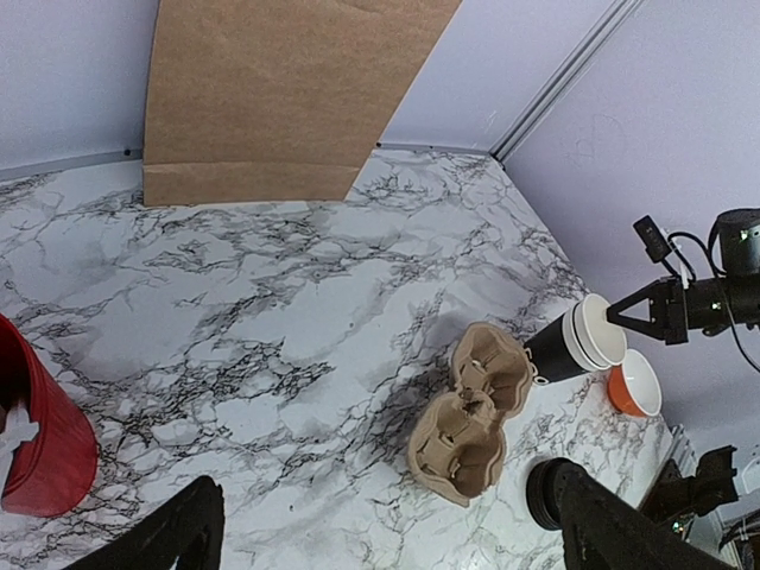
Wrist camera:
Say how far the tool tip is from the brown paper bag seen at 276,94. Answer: About 35.2 cm from the brown paper bag seen at 276,94.
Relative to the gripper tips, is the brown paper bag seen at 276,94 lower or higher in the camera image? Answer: In the camera image, the brown paper bag seen at 276,94 appears higher than the gripper tips.
